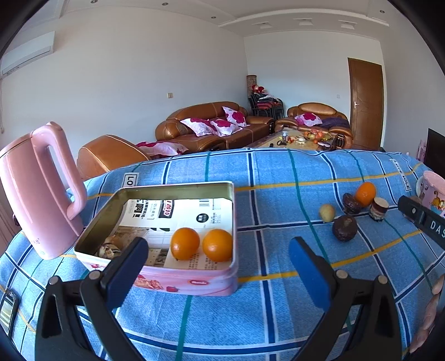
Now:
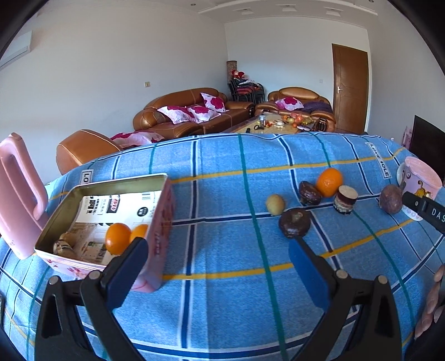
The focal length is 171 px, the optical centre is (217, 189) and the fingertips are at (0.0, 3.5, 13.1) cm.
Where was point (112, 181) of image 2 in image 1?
[167, 185]
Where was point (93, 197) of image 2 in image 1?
[140, 200]
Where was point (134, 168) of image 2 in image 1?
[188, 175]
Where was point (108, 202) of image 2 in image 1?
[159, 207]
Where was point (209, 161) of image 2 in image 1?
[265, 173]
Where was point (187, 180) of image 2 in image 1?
[245, 190]
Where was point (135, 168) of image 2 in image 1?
[189, 175]
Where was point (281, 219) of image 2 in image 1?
[335, 225]
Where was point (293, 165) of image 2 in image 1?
[335, 179]
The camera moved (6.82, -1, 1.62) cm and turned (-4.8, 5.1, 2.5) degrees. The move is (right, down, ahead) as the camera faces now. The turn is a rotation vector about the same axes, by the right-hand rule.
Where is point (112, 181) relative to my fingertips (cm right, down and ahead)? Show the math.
Same point in image 1: (167, 185)
Lens distortion: too large to triangulate
Depth ≈ 23.6 cm
Right of the camera ≈ -16.8 cm
Down from the camera ≈ -1.4 cm
Offset = (right, down, depth) - fingertips = (-16.8, -1.4, 23.6) - (0.0, 3.5, 13.1) = (-16.8, -4.9, 10.5) cm
Between the fingers? no
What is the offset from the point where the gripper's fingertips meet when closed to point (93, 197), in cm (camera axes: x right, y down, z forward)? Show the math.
Same point in image 1: (140, 200)
Lens distortion: too large to triangulate
Depth ≈ 25.3 cm
Right of the camera ≈ -22.9 cm
Down from the camera ≈ 1.3 cm
Offset = (right, down, depth) - fingertips = (-22.9, 1.3, 25.3) - (0.0, 3.5, 13.1) = (-22.9, -2.2, 12.2) cm
Between the fingers? no
